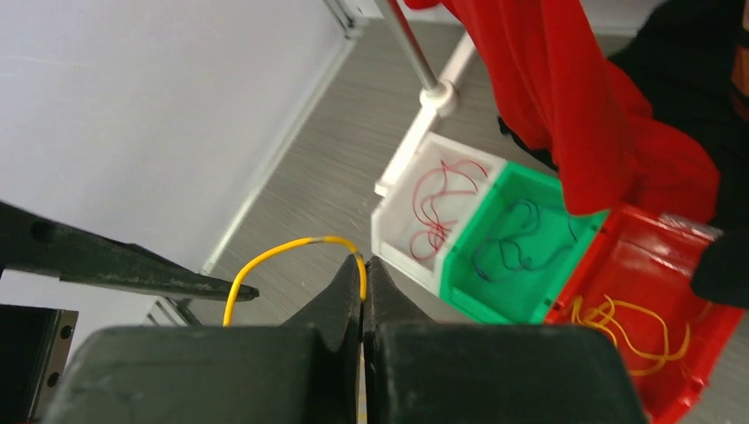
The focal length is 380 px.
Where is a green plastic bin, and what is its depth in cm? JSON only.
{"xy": [516, 253], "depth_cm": 47.8}
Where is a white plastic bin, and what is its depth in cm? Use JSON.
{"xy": [422, 214], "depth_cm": 55.9}
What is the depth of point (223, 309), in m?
0.689
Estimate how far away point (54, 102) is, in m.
0.554
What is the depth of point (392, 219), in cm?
53.2
